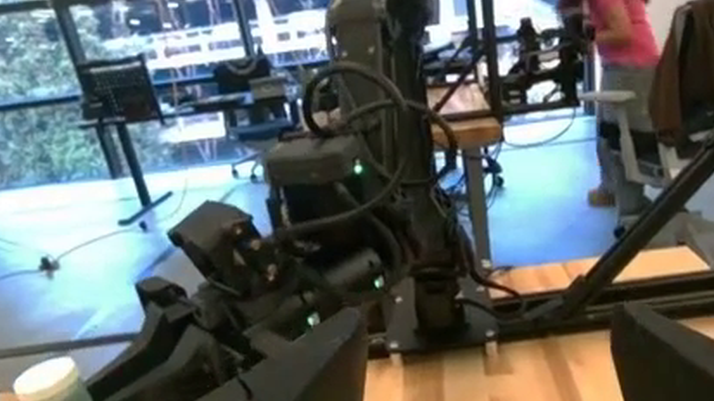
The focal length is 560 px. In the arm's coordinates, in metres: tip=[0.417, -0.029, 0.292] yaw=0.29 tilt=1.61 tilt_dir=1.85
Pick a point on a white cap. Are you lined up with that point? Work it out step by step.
White cap: pixel (52, 375)
Where the gripper would land, going straight down: below the picture
Gap right in the picture ≈ -0.232 m
Gap up in the picture ≈ 0.164 m
Picture right, in the arm's axes = (cos(yaw), sin(yaw)) = (cos(0.29), sin(0.29)) = (0.958, 0.286)
Picture up, in the arm's axes = (-sin(yaw), cos(yaw)) = (-0.286, 0.958)
Move = gap right · picture right + gap up · picture up = -0.232 · (0.958, 0.286) + 0.164 · (-0.286, 0.958) = (-0.269, 0.091) m
Goal = tip + move = (0.417, -0.029) + (-0.269, 0.091) = (0.148, 0.062) m
Length of the move = √((-0.269)² + 0.091²) = 0.284 m
Lined up (within 0.02 m)? 0.284 ≥ 0.02, so no
